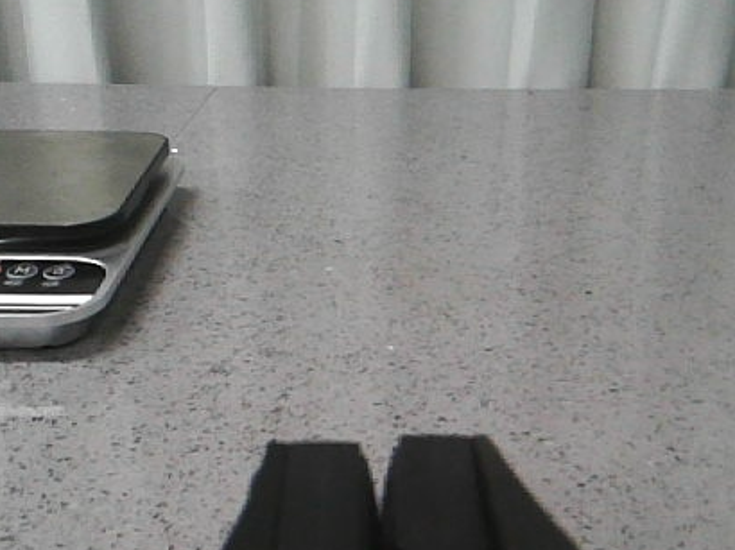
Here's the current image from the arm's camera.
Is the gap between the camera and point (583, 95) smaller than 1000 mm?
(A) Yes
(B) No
A

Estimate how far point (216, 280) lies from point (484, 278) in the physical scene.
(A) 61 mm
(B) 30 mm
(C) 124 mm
C

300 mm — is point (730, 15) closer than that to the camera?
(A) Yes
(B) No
B

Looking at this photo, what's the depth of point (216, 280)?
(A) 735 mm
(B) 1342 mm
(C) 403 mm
C

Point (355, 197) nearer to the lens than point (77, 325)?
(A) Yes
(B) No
B

